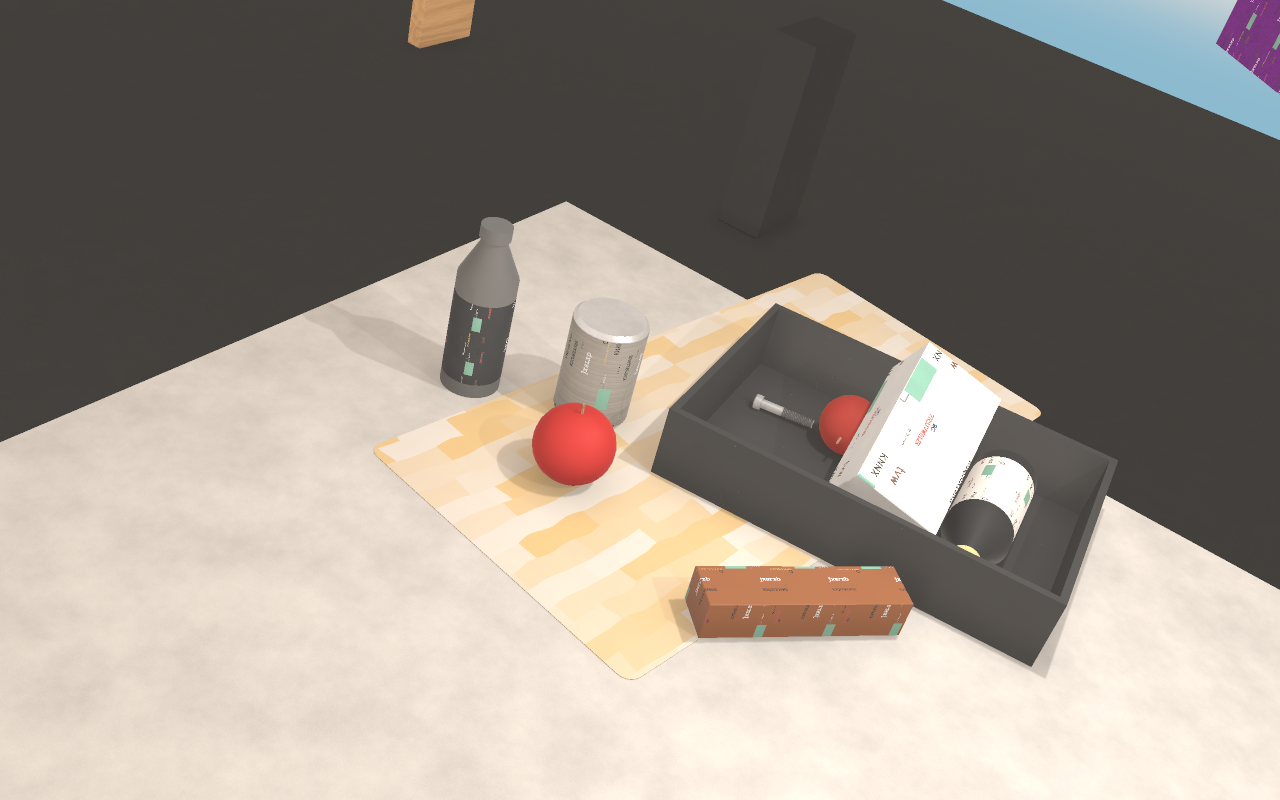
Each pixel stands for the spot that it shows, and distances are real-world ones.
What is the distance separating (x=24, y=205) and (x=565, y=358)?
191.8cm

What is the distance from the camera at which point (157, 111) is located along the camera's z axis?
3.126 metres

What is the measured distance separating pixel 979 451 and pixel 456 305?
0.556 meters

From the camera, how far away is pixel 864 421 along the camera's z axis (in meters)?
1.221

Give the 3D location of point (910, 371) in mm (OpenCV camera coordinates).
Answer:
(253, -27, 1199)

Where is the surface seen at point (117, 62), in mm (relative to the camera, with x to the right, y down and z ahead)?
(-1339, -865, 3291)

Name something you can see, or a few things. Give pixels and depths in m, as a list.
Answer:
- bolt (780,411): 1.318 m
- box (918,438): 1.164 m

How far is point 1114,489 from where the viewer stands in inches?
107.24

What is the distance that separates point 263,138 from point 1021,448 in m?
2.354

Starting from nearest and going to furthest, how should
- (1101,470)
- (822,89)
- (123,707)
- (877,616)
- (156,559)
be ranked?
(123,707) → (156,559) → (877,616) → (1101,470) → (822,89)

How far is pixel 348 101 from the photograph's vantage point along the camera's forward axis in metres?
3.410

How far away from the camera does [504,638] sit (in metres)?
1.000

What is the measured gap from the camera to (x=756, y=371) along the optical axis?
1.388 m

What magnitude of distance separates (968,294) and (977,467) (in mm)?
2157

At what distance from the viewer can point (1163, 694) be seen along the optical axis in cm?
112.0

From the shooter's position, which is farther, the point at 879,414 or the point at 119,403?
the point at 879,414

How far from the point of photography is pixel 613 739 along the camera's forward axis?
0.944m
